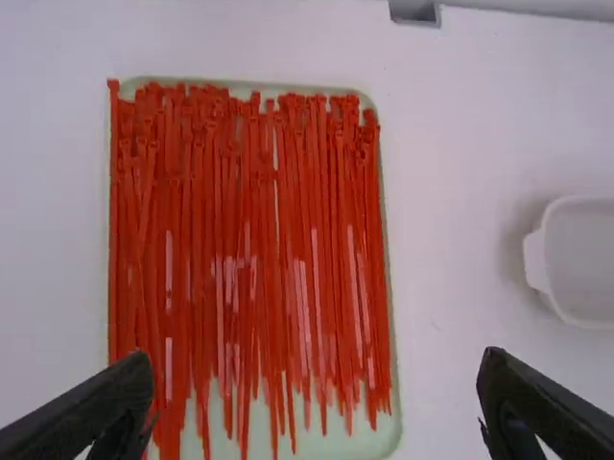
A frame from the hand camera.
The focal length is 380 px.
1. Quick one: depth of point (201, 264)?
approx. 13.6 inches
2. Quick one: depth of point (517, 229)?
approx. 17.0 inches
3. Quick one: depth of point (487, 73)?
approx. 17.9 inches
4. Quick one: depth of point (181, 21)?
approx. 14.9 inches
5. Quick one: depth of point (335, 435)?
approx. 13.9 inches
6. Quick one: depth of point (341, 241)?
approx. 14.8 inches
